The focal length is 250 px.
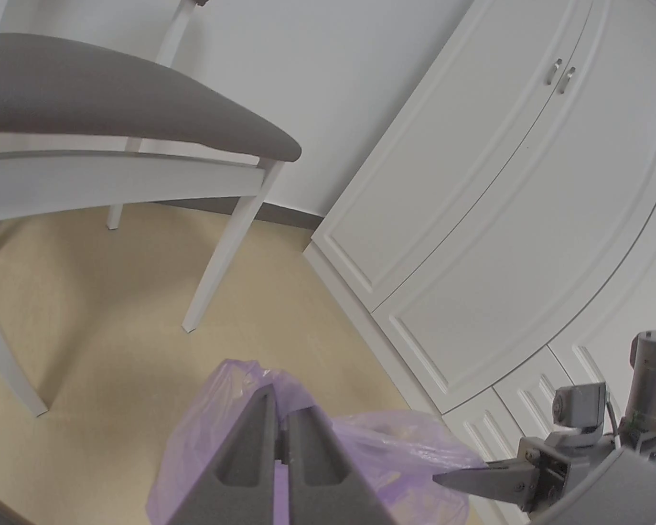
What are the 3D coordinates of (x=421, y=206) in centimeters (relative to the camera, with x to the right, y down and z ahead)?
(29.6, -17.1, 76.1)

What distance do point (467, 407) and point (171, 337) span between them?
80.8 centimetres

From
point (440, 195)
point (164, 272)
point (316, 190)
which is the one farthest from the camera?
point (316, 190)

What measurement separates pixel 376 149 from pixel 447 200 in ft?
1.040

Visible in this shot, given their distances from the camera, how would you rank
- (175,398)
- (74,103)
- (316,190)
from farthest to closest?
1. (316,190)
2. (175,398)
3. (74,103)

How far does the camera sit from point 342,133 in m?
0.995

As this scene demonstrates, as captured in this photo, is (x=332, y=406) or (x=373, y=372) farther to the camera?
(x=373, y=372)

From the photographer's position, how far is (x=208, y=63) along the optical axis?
1.672 feet

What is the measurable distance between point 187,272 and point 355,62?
3.051ft

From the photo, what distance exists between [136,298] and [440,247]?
0.811 metres

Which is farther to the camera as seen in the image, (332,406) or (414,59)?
(414,59)

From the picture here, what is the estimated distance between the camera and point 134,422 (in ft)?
0.900

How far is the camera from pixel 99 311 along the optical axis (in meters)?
0.351

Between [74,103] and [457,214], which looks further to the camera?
[457,214]

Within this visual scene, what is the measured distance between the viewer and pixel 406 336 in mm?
772

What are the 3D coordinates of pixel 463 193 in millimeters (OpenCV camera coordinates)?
(400, -195, 682)

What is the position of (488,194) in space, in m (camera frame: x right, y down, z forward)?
(0.455, -0.184, 0.641)

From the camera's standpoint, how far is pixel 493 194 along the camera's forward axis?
2.072 ft

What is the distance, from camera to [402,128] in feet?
2.611

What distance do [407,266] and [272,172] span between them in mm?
586

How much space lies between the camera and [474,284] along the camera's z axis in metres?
0.660

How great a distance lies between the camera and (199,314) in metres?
0.451

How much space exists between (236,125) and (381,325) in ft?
2.517
